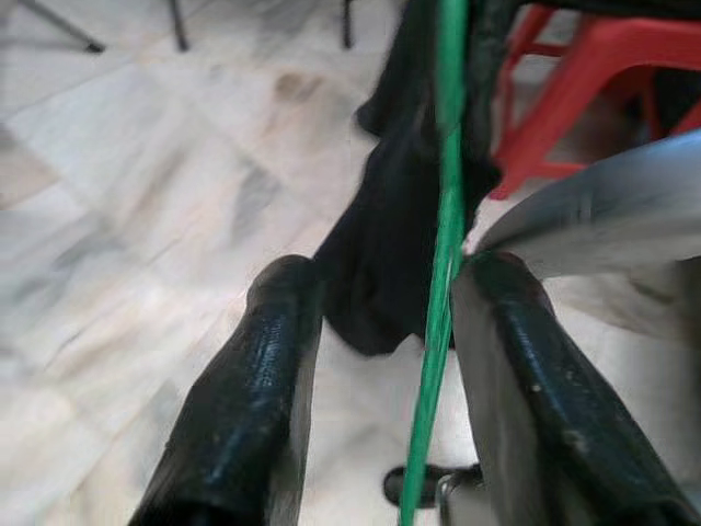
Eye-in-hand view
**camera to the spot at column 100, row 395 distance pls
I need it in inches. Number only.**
31.4

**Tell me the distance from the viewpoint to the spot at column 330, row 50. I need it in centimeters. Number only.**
105.8

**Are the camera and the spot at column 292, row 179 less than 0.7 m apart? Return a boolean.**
False

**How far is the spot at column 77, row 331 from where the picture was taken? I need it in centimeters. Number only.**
83.7

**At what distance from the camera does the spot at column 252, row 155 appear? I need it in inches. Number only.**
38.0

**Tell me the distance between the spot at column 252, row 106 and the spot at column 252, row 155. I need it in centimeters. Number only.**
12.5

